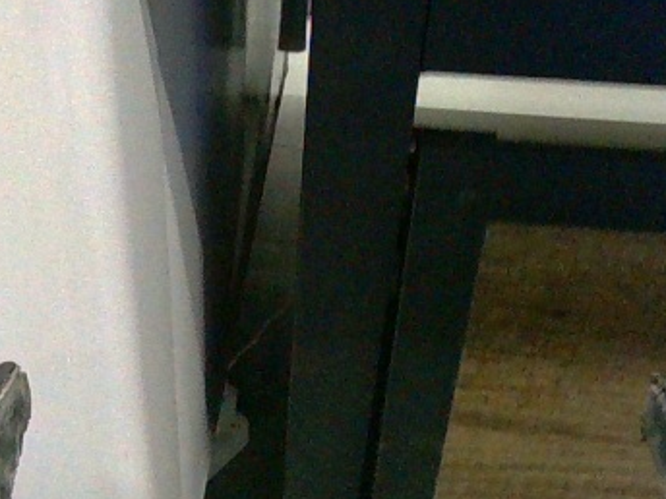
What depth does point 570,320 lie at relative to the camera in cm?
34.5

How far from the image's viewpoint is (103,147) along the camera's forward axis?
221mm

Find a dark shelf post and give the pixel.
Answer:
(357, 242)

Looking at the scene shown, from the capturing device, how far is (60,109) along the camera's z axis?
8.21 inches

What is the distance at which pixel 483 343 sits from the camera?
35.4 centimetres

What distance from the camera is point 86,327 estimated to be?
9.90 inches
